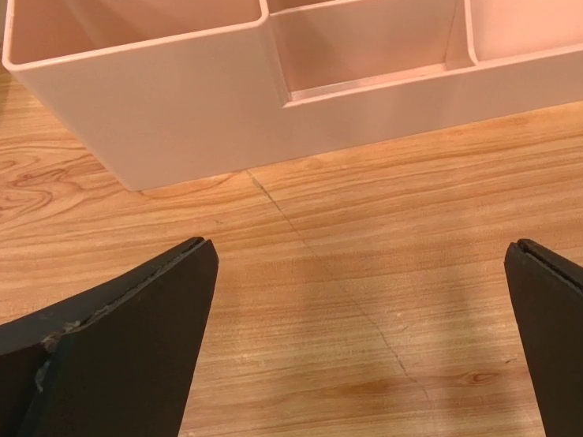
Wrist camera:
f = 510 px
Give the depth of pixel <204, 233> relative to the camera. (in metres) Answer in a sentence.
Relative to the camera, pixel <204, 233> sits at a depth of 0.232 metres.
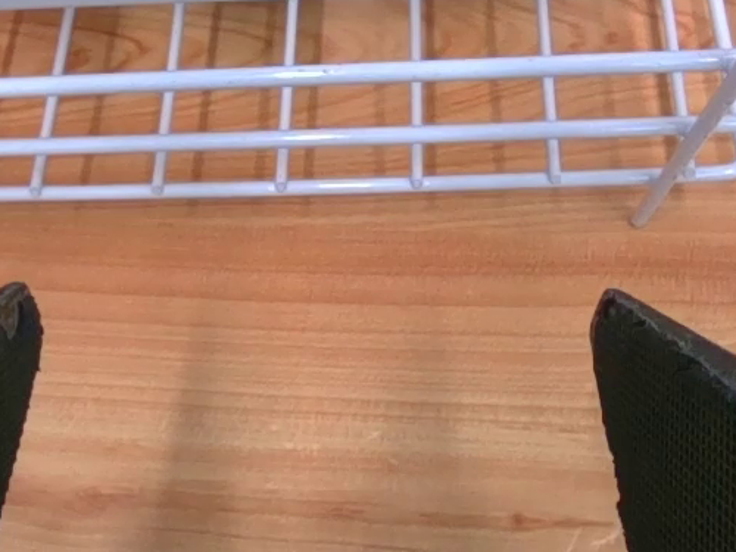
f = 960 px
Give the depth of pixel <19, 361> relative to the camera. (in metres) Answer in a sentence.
Relative to the camera, pixel <19, 361> sits at a depth of 0.141 metres.
